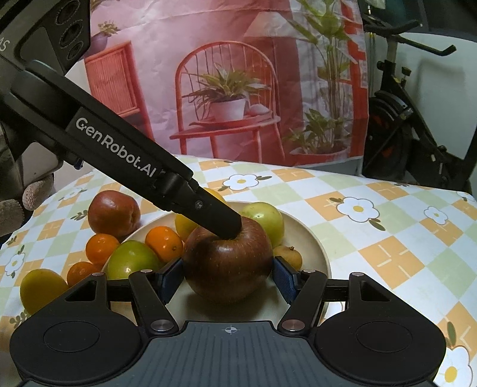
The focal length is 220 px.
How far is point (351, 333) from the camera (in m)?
0.047
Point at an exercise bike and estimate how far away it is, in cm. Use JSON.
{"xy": [401, 149], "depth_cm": 82.5}
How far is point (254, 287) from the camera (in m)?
0.127
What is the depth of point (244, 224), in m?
0.133
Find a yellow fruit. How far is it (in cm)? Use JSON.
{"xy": [48, 286], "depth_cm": 14.0}
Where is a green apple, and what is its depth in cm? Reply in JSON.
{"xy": [262, 212], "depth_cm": 19.1}
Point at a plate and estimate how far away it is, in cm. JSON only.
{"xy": [265, 304], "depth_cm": 15.8}
